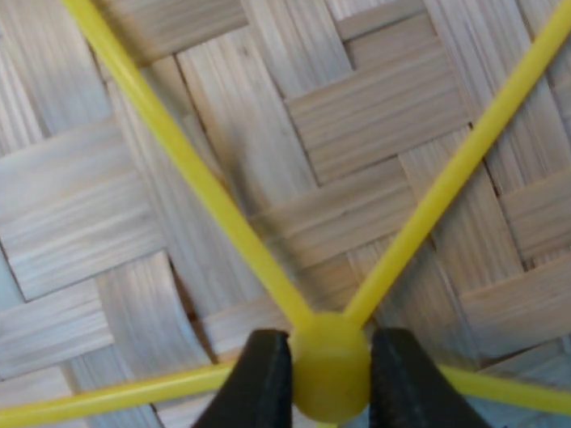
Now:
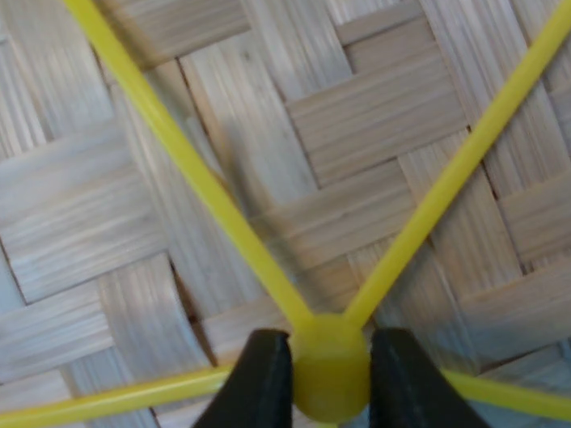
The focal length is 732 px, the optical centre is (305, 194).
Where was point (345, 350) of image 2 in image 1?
moved
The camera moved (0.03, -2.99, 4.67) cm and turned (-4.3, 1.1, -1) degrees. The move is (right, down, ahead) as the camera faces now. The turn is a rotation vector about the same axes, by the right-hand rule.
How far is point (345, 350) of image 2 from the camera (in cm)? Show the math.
Match in image 1: it moved, so can't triangulate
Depth ≈ 11.5 cm
